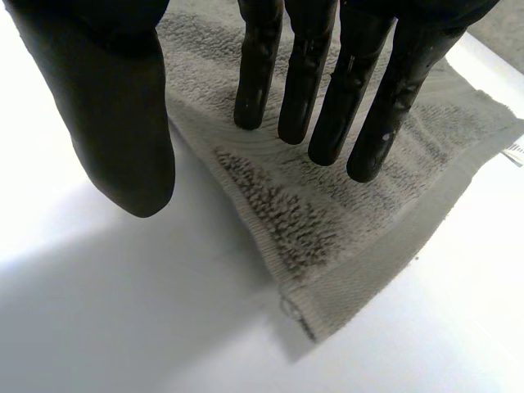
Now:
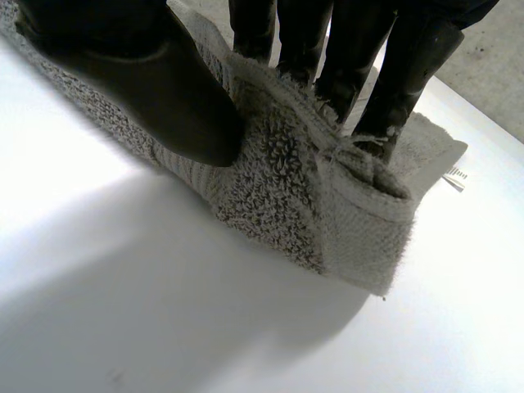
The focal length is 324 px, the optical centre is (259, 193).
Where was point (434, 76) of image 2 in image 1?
[492, 51]
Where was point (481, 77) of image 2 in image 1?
out of view
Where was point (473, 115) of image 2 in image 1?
out of view
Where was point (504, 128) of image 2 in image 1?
out of view
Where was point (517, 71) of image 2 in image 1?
out of view
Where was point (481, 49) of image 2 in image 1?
out of view
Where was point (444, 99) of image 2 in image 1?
[502, 76]
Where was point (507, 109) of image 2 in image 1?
out of view
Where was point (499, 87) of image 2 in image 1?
out of view
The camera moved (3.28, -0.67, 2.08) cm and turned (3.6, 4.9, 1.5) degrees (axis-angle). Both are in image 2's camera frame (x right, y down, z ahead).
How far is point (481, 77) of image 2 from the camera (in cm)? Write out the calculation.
Match in image 1: out of view, so can't triangulate
Depth by eye ≈ 59.3 cm
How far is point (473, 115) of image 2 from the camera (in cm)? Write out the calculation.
Match in image 1: out of view, so can't triangulate
Depth by eye ≈ 56.7 cm
